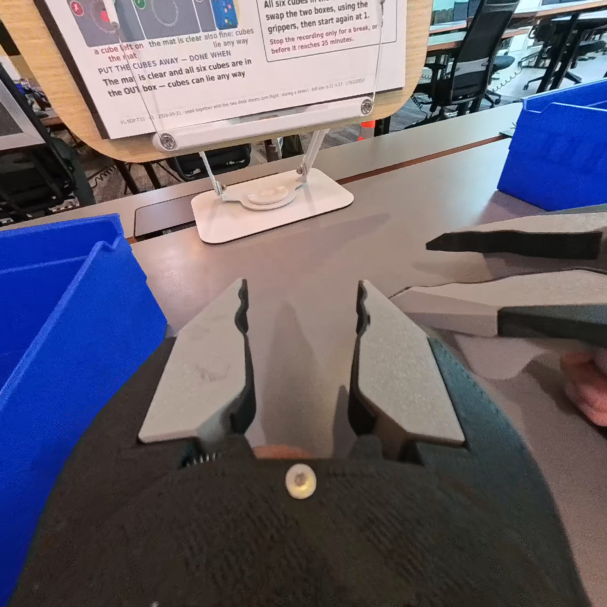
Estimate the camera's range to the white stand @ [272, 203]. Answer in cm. about 37.2cm
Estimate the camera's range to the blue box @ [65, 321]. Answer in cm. about 11.4cm
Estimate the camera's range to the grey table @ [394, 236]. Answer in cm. about 30.4cm
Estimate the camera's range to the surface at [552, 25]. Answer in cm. about 314.4cm
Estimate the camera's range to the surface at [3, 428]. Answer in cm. about 8.3cm
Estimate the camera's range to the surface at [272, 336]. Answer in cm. about 22.0cm
